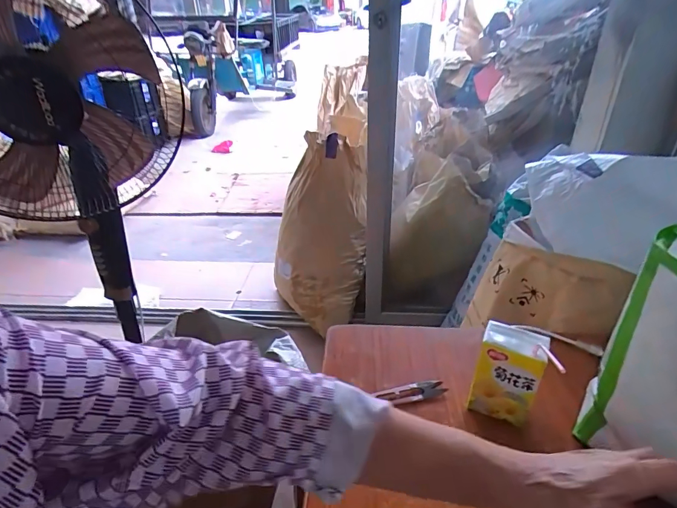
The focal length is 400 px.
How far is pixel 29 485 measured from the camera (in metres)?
0.201

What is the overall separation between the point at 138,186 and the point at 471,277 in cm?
90.2

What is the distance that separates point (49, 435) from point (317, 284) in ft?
3.753

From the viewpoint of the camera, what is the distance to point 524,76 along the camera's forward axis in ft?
5.131

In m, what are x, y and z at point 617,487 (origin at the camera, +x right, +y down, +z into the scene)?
(0.181, 0.152, 0.258)

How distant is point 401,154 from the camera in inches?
56.08

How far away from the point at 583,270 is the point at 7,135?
2.900 ft

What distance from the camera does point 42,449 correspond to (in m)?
0.213

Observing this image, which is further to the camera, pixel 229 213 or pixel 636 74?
pixel 229 213

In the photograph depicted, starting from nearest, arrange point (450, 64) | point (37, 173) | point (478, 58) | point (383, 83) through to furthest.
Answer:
point (37, 173), point (383, 83), point (478, 58), point (450, 64)

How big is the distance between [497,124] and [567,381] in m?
1.318

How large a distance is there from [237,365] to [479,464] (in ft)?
0.615

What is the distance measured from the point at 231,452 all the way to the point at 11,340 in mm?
159

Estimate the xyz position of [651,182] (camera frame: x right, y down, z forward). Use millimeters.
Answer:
(482, -110, 612)

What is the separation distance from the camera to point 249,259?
1.861 metres

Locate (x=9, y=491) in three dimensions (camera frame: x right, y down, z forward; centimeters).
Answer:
(-16.0, 11.6, 19.3)

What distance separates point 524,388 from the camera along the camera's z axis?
423 millimetres

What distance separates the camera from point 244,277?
1795 mm

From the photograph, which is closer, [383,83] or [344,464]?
[344,464]

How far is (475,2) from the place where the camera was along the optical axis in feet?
7.705

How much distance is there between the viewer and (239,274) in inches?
71.63

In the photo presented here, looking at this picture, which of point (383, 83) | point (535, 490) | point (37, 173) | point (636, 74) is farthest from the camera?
point (636, 74)

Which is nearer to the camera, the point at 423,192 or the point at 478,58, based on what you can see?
the point at 423,192
